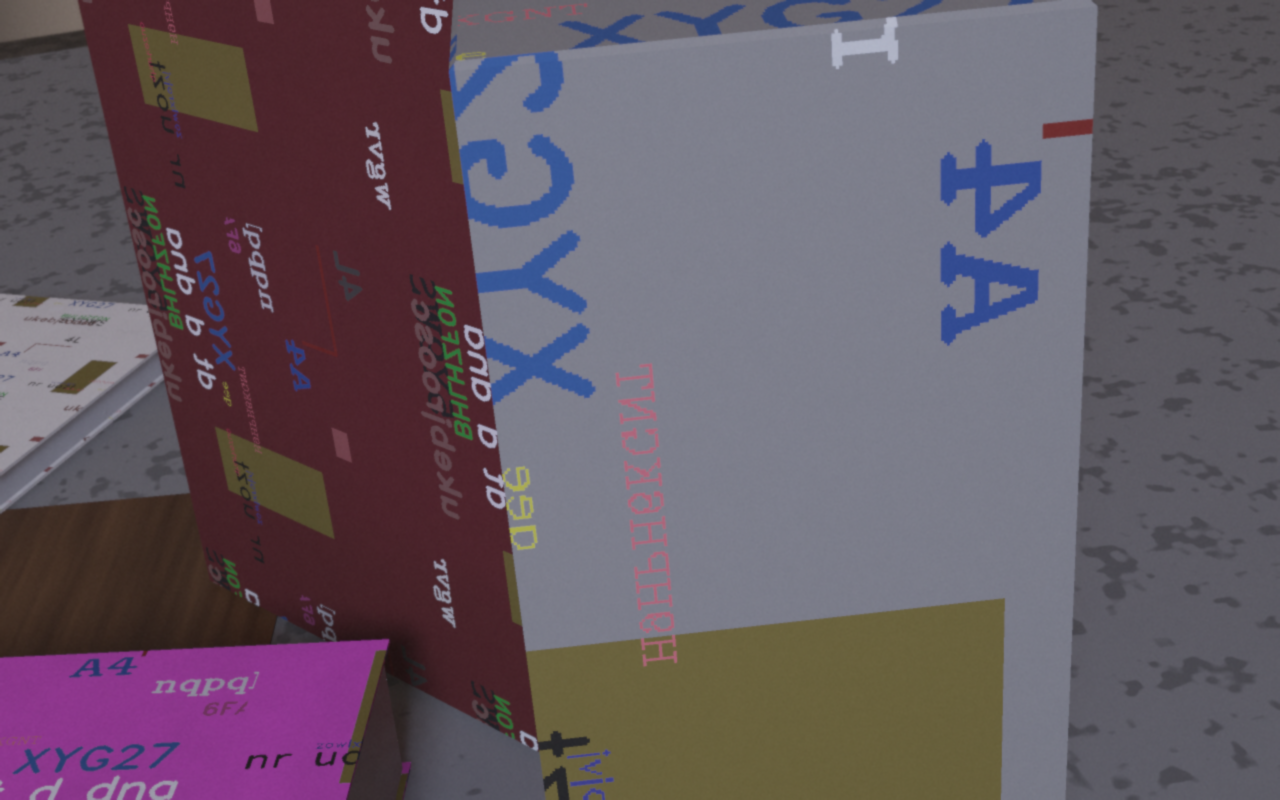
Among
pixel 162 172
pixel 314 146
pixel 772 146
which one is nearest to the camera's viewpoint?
pixel 772 146

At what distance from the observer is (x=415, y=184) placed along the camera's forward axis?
338mm

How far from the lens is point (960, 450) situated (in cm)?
20.7

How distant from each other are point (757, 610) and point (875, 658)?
0.017 meters

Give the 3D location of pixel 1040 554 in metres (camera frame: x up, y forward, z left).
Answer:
(-0.019, 0.215, -0.049)

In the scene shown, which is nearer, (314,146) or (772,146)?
(772,146)

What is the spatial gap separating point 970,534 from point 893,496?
0.037 feet

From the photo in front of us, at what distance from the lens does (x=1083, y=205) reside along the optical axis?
7.66 inches

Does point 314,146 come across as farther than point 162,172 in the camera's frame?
No

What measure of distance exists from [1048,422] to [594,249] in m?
0.058

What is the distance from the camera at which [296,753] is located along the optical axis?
1.123 ft

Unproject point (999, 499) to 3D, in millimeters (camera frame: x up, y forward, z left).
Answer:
(-12, 211, -43)

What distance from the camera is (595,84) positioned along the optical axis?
0.184 metres

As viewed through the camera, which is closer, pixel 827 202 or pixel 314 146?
pixel 827 202

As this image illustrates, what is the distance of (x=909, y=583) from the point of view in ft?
0.707

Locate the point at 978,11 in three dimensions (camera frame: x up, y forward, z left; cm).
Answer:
(4.1, 18.4, -3.5)

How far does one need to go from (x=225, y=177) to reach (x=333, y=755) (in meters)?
0.127

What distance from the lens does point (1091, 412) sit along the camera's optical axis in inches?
20.06

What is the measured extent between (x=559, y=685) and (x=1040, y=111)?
3.54 inches

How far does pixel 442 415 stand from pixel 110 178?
45.4 cm

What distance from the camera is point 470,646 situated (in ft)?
1.282

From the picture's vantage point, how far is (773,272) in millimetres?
195

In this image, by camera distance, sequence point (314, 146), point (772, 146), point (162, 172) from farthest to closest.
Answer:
point (162, 172), point (314, 146), point (772, 146)
